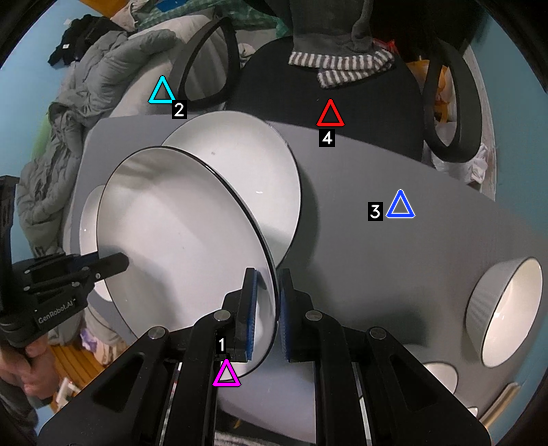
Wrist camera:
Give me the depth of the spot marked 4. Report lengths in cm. About 38.4 centimetres.
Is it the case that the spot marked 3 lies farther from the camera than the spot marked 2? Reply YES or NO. NO
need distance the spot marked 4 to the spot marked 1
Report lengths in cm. Approximately 45.7 centimetres.
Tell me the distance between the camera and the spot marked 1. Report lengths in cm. The depth is 11.9 centimetres.
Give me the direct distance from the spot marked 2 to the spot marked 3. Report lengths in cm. approx 86.2 centimetres
